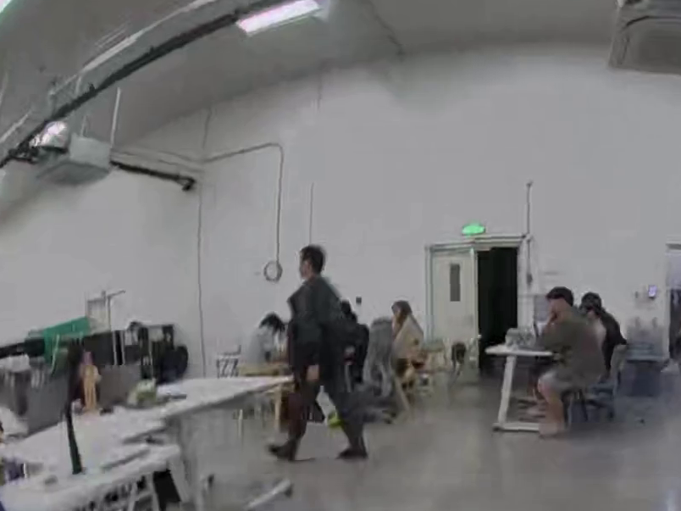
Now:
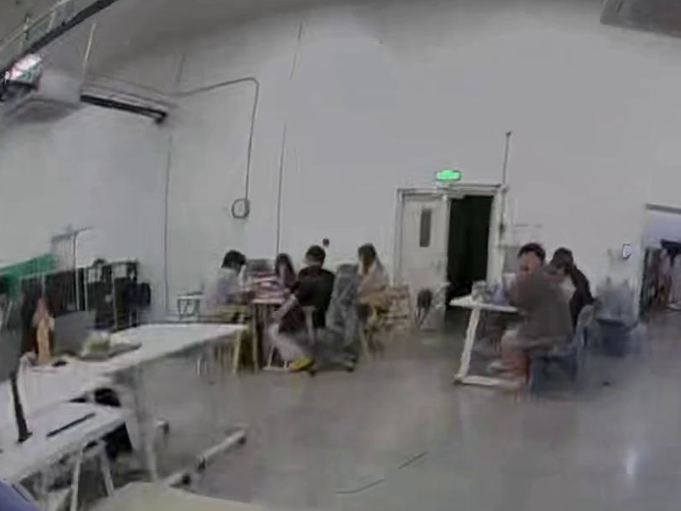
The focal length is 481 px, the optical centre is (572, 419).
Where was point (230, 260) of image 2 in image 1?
[267, 322]
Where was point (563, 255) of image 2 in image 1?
[592, 299]
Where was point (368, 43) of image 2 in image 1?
[386, 105]
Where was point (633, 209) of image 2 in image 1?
[656, 250]
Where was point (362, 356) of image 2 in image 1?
[402, 408]
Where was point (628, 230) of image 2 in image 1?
[652, 271]
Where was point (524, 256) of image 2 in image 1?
[553, 301]
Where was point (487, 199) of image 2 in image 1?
[513, 250]
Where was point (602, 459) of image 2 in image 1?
[645, 492]
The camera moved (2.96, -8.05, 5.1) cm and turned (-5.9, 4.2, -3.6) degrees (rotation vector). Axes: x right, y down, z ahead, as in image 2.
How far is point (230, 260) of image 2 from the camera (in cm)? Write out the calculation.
Same point in image 1: (267, 322)
Lens distortion: too large to triangulate
Estimated depth ≈ 383.2 cm
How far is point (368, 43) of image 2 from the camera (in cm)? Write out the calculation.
Same point in image 1: (386, 105)
Lens distortion: too large to triangulate
Estimated depth ≈ 519.4 cm
